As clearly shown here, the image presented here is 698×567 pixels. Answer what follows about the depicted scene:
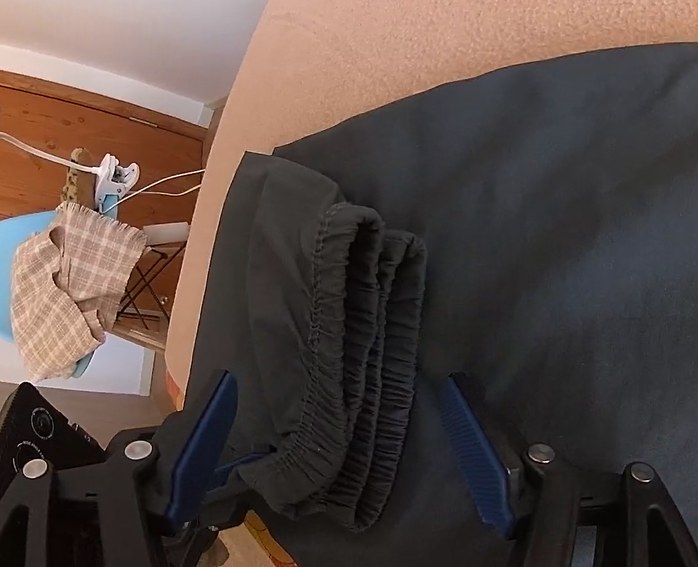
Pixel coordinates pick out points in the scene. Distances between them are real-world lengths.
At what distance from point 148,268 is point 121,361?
2.872 feet

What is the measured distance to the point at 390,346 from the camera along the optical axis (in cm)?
13.9

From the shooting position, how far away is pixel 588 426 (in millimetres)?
84

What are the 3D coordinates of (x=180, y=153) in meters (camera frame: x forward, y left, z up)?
(1.432, 0.709, 0.549)

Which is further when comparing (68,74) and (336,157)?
(68,74)

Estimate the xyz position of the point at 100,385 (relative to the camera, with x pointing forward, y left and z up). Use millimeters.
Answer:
(1406, 1111, -466)

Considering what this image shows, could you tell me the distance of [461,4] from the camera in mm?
133

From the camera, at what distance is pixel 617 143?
8.3cm

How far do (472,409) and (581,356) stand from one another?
0.110 feet

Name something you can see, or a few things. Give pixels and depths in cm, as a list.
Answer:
- checked cloth (70, 279): 51.9 cm
- stacked waistband layers (365, 360): 13.7 cm

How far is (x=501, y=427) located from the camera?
0.084 m

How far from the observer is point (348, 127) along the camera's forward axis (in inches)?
6.70

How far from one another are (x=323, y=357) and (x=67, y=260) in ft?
1.987

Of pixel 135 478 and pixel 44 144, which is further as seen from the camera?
pixel 44 144

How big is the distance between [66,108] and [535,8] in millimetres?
1601

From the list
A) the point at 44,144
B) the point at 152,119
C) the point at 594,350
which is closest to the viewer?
the point at 594,350

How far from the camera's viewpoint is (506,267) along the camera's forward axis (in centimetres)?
11.0

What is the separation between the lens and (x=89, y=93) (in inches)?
44.04
